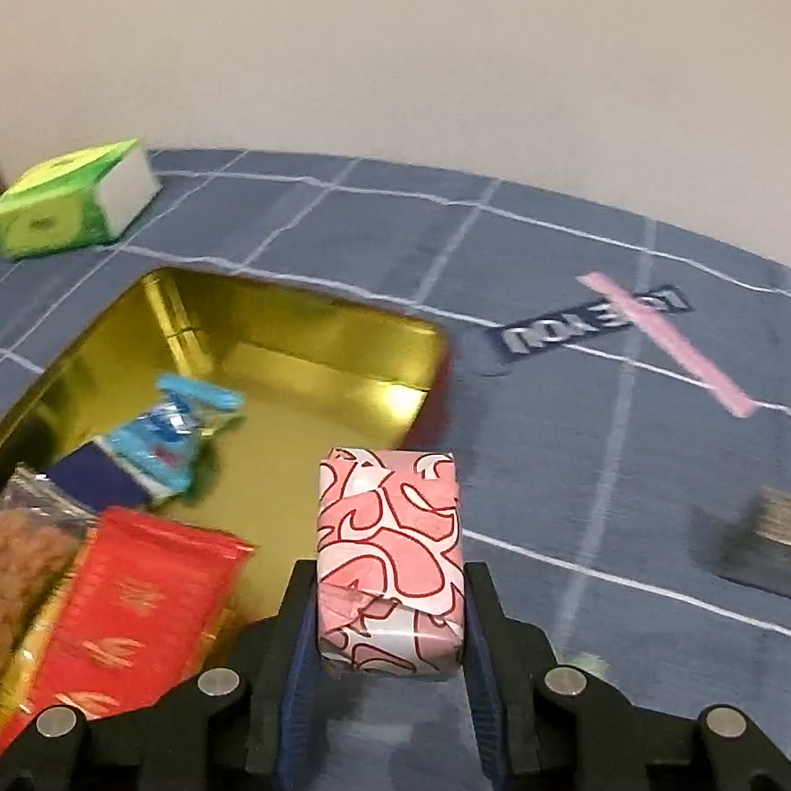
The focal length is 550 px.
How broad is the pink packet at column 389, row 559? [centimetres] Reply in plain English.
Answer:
The physical width of the pink packet at column 389, row 559 comes out to 3.0 centimetres.
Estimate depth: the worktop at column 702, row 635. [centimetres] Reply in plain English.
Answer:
The depth of the worktop at column 702, row 635 is 18.2 centimetres.
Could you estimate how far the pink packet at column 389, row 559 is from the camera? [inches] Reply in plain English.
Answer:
The pink packet at column 389, row 559 lies at roughly 4.3 inches from the camera.
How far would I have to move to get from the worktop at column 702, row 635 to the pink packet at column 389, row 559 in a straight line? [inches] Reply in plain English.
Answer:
The direct distance between the worktop at column 702, row 635 and the pink packet at column 389, row 559 works out to 6.1 inches.
